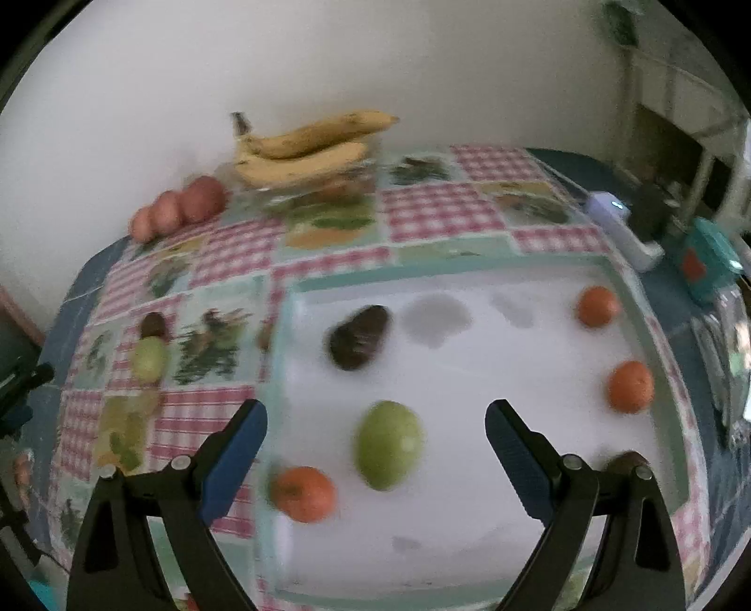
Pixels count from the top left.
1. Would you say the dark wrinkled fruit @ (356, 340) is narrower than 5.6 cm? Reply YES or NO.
YES
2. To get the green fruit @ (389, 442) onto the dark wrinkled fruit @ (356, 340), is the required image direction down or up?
Up
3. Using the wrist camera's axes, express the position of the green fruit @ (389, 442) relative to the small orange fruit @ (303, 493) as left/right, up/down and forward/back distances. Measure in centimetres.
4.8 cm to the right; 3.1 cm up; 0.8 cm forward
